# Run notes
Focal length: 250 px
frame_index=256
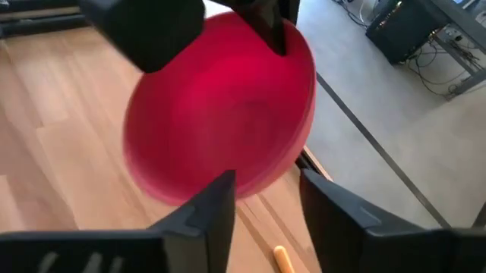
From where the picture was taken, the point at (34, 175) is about 30.8 cm away.
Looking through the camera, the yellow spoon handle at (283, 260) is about 34.7 cm away.
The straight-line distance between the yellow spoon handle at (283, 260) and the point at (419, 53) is 295.7 cm.
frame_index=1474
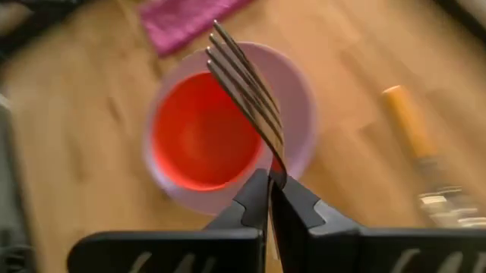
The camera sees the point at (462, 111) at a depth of 30.6 cm.
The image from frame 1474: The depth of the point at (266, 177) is 9.4 cm.
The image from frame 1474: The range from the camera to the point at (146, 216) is 38.1 cm.
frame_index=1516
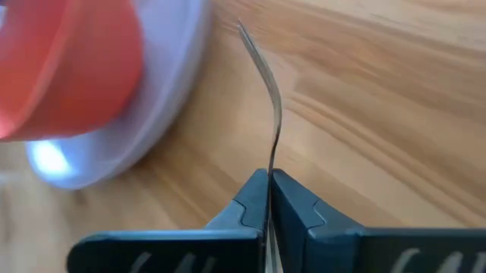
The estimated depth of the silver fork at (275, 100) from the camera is 15.1 cm.
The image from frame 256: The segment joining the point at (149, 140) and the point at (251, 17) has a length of 12.7 cm.
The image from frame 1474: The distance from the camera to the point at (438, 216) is 28.9 cm.
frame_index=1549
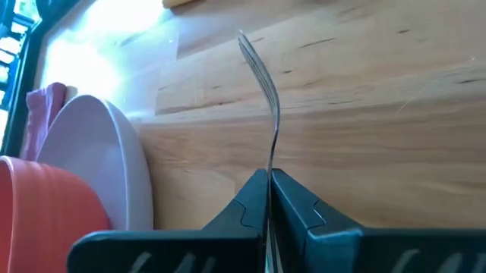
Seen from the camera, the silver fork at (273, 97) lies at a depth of 14.6 cm.
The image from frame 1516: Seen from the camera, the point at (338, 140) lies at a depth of 12.8 cm.
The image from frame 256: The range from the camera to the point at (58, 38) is 41.3 cm.
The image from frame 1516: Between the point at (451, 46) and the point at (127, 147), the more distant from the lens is the point at (127, 147).
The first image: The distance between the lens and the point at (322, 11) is 253.4 cm.
